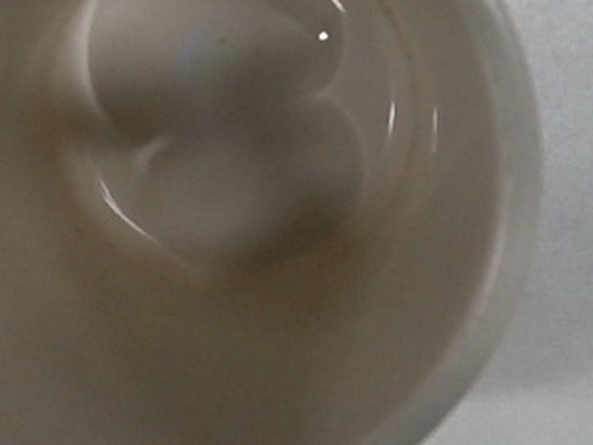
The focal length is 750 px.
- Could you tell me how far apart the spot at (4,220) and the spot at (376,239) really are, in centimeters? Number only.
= 7.9
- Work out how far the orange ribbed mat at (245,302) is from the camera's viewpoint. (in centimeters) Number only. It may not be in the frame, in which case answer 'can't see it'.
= can't see it
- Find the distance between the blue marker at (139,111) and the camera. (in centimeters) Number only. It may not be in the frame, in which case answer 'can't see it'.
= can't see it
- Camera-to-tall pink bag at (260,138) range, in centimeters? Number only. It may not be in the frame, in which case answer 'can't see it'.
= can't see it
